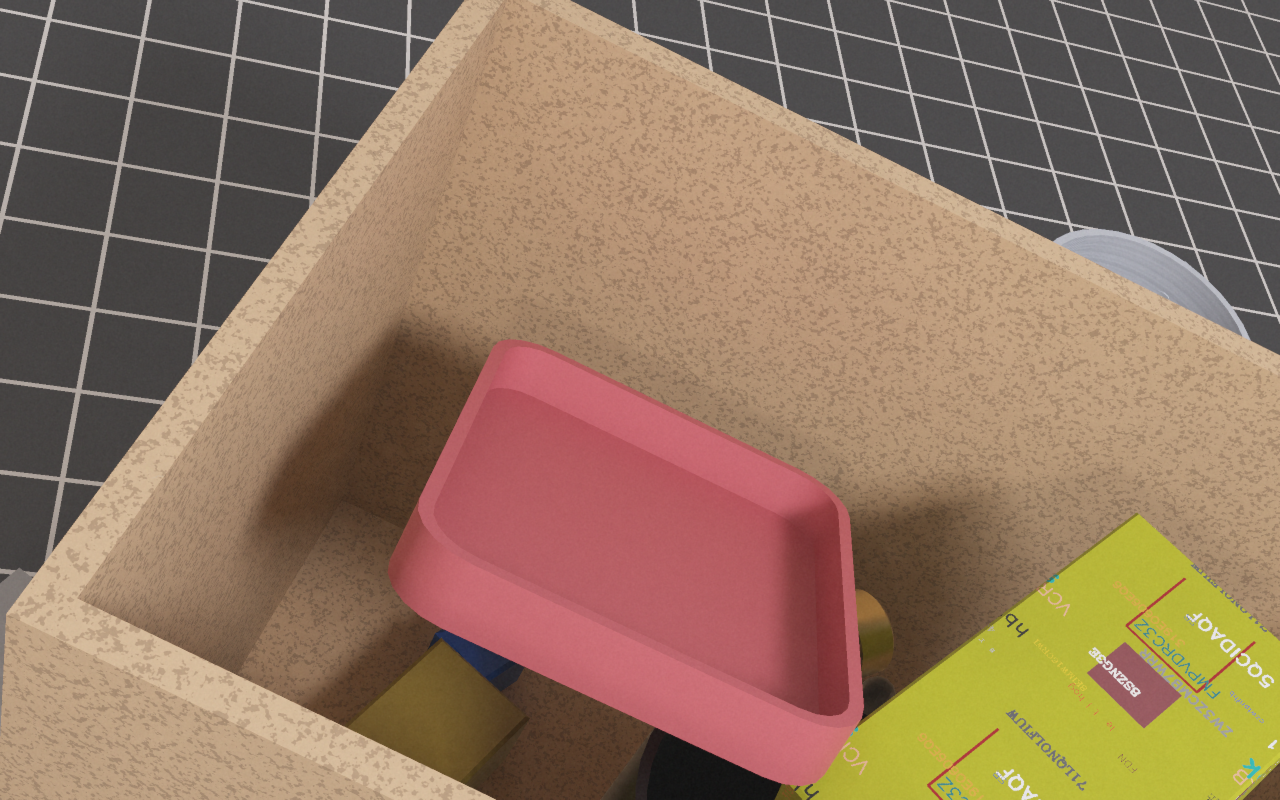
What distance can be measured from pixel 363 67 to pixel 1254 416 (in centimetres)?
40.9

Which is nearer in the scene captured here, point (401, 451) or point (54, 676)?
point (54, 676)

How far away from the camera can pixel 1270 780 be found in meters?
0.47

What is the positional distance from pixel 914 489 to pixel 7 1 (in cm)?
41.1

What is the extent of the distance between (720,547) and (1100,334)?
10.5 centimetres

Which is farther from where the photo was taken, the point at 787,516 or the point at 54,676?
the point at 787,516

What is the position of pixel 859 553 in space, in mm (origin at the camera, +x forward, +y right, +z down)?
(469, 64, 45)

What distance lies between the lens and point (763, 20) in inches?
30.60

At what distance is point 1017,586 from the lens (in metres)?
0.46

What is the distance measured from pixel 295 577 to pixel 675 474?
164mm

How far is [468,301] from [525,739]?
145mm

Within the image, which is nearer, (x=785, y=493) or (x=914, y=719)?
(x=914, y=719)

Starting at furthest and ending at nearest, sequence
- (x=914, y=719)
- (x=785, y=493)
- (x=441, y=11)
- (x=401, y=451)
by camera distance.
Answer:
(x=441, y=11) > (x=401, y=451) > (x=785, y=493) > (x=914, y=719)

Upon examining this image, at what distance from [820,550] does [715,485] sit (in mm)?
32

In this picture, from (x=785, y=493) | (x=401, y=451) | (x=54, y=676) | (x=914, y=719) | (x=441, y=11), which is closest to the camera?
(x=54, y=676)

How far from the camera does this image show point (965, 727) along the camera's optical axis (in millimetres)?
334

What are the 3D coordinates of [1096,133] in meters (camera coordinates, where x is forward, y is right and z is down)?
(0.812, 0.232, -0.135)

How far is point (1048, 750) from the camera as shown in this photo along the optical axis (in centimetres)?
33.3

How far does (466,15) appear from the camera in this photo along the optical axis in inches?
14.21

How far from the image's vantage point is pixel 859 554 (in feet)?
1.54

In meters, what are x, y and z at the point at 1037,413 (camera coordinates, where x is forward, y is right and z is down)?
(0.410, 0.102, 0.003)

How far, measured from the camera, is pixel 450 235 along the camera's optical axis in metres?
0.43

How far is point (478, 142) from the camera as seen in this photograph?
40.6cm
